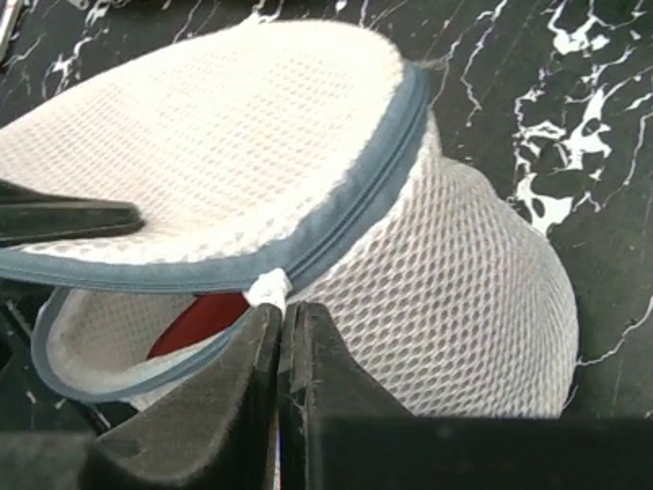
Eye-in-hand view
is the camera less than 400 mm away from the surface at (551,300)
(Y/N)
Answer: Y
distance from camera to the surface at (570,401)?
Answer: Depth: 298 mm.
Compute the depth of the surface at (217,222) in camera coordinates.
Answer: Close to 171 mm.
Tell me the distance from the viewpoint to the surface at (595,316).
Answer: The camera is 300 mm from the surface at (595,316).
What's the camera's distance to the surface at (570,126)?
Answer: Looks like 322 mm.
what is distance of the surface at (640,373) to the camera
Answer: Maybe 287 mm.
